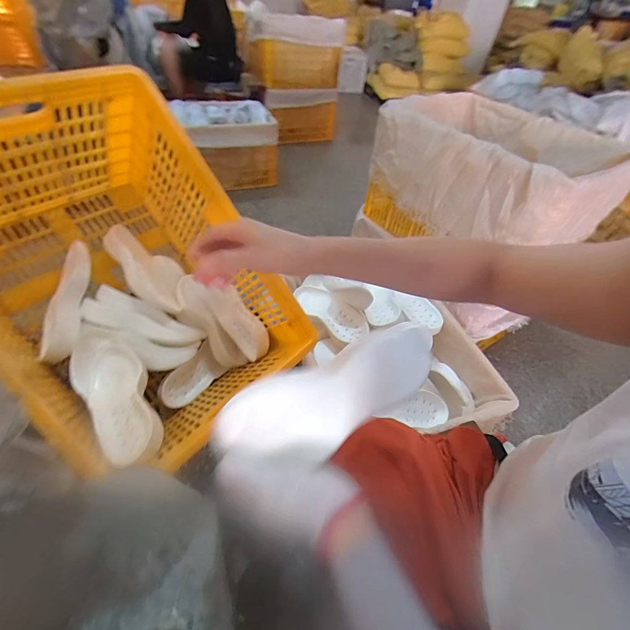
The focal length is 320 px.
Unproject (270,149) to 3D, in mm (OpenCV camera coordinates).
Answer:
(-304, -1134, 2179)

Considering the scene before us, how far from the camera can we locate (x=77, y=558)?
48.7 cm

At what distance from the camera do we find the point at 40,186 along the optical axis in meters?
0.75

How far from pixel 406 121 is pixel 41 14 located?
159.8 cm

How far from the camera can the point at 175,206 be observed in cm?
82.9

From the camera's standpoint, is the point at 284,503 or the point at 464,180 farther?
the point at 464,180

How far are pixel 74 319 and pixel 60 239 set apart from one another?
0.29m

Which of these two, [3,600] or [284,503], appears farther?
[3,600]

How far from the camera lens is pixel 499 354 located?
1.43 meters

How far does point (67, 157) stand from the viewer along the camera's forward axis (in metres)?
0.72

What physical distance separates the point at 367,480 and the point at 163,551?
0.39 meters

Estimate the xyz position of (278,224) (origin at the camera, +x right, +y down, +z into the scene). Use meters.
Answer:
(-0.234, -0.578, 2.036)

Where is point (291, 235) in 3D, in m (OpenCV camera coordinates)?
(-0.028, -0.091, 0.366)

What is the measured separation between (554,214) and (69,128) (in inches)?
43.22

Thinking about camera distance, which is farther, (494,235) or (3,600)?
(494,235)

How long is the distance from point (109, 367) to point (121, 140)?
0.55 metres

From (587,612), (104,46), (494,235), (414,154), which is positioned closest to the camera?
(587,612)

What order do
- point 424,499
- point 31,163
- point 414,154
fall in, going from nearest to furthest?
point 424,499 < point 31,163 < point 414,154

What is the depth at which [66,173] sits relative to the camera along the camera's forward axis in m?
0.77

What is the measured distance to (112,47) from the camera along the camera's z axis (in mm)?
1498

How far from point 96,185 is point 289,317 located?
2.175 ft

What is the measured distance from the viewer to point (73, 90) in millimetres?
578

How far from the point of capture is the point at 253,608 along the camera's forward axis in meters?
0.79
